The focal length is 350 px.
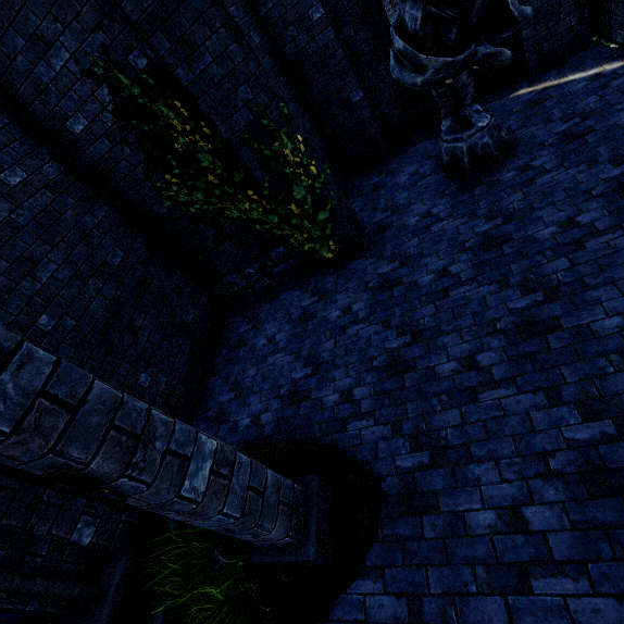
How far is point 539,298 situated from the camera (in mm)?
3701

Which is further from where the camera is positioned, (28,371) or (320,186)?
(320,186)

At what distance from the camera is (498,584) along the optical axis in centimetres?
248

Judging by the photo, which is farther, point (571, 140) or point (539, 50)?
point (539, 50)

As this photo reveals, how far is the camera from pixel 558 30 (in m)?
6.12

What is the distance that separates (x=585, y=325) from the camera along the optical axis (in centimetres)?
326

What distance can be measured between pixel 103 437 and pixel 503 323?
378cm

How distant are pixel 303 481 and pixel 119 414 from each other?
1977 millimetres

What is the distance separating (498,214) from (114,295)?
19.0 feet

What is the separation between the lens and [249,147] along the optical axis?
501 centimetres

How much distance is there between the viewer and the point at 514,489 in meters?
2.78

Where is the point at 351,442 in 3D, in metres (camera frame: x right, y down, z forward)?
(0.46, 1.49, 3.91)

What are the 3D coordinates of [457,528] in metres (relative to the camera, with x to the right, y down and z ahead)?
(1.22, 1.82, 2.83)

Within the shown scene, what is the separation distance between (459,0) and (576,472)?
529 cm

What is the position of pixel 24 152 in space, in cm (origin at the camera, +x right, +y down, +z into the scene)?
(-406, -225, 509)

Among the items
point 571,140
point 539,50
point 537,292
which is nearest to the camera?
point 537,292

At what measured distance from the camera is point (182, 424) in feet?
7.94

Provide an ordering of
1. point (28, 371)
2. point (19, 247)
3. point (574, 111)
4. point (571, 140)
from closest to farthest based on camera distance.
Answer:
point (28, 371) < point (19, 247) < point (571, 140) < point (574, 111)

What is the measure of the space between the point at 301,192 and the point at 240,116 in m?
1.28

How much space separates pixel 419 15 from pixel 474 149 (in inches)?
77.8

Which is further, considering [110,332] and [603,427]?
[110,332]

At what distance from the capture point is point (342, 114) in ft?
24.1

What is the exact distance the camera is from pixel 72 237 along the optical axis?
524 cm
